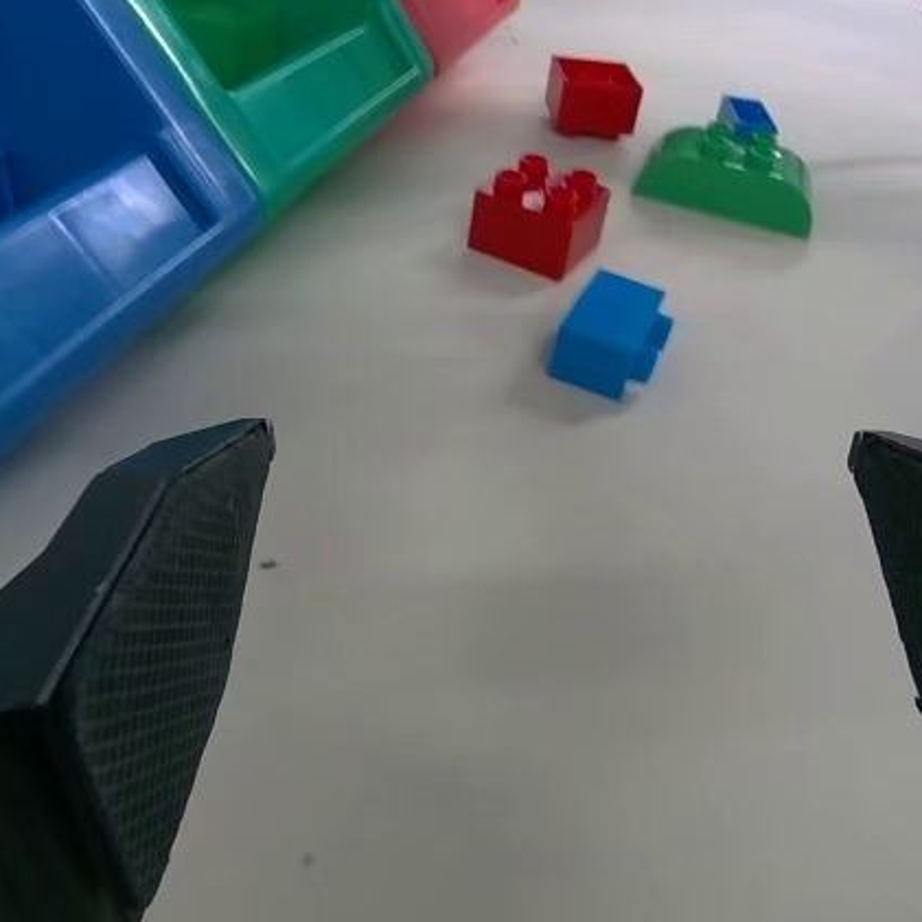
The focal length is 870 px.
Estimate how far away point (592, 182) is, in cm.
25.0
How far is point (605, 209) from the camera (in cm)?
26.1
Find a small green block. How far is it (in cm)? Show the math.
Pixel: (706, 167)
Endpoints: (654, 153), (808, 193)
Apparent size = √((808 − 654)² + (193 − 153)²) = 159 px
Real size ≈ 5.4 cm
Depth = focal length × real size ÷ apparent size = 870 × 5.4 ÷ 159 = 29.5 cm
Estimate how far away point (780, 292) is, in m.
0.258
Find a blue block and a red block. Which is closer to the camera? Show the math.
Blue block: at (614, 336), depth ≈ 20.0 cm
Red block: at (594, 95), depth ≈ 32.6 cm
Depths: 20.0 < 32.6
Closer to the camera: blue block
